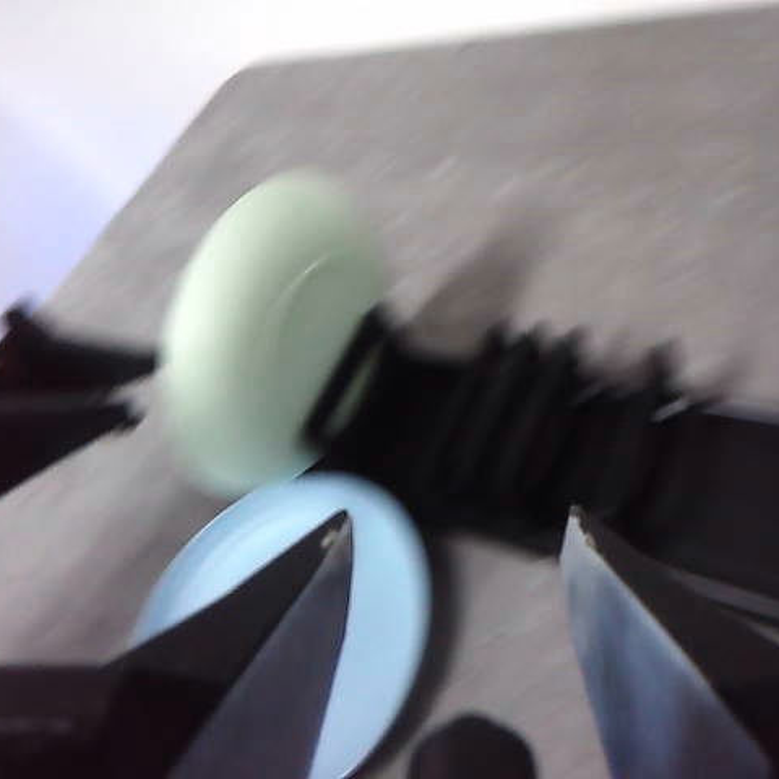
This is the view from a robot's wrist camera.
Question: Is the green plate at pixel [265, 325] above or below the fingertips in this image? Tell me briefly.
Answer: In the image, the green plate at pixel [265, 325] is above the fingertips.

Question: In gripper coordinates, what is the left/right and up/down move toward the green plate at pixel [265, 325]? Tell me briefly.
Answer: Shift 10.0 centimeters left and 3.3 centimeters down.

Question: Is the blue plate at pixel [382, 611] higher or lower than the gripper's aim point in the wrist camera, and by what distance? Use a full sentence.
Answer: Viewed through the wrist-mounted camera, the blue plate at pixel [382, 611] is displaced vertically from the gripper's boresight by 20.4 centimeters down.

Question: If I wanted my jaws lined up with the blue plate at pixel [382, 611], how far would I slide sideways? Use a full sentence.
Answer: The side offset from the fingertips to the blue plate at pixel [382, 611] works out to 4.6 centimeters left.

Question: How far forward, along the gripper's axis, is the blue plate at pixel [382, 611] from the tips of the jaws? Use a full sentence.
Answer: The gripper's remaining advance to be level with the blue plate at pixel [382, 611] is 24.7 centimeters.

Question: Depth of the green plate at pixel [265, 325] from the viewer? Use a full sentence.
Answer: The distance from the camera to the green plate at pixel [265, 325] is 37.3 centimeters.

